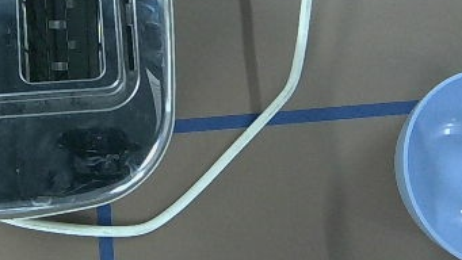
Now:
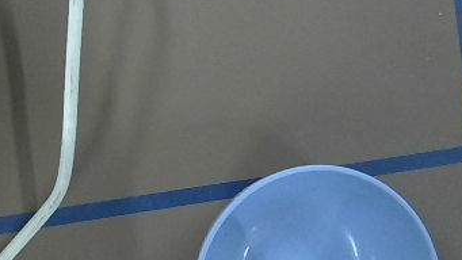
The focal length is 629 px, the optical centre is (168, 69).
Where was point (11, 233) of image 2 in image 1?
[243, 127]
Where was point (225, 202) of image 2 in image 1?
[407, 111]
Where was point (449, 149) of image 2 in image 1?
out of view
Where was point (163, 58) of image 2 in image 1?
[355, 4]
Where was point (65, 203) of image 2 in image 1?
[285, 106]
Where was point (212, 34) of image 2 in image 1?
out of view
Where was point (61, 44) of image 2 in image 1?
out of view
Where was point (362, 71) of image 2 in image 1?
out of view
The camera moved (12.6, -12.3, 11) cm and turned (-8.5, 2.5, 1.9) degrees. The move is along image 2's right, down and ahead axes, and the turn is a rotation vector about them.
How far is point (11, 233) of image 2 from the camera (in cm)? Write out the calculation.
Match in image 1: (243, 127)
Lens distortion: small
Corrected for the turn = (243, 127) rotated by (8.5, -2.5, -1.9) degrees = (215, 31)
Disparity in x = 215 - 11 = 204 px
Pixels from centre = 215 - 168 = 47 px
Depth = (focal length * move right - pixels from centre * move ahead) / disparity = (629 * 12.6 - 47 * 11) / 204 = (7925.4 - 517) / 204 = 7408.4 / 204 = 36.3 cm
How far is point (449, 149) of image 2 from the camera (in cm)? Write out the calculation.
Match in image 1: out of view, so can't triangulate
Depth: about 40.0 cm
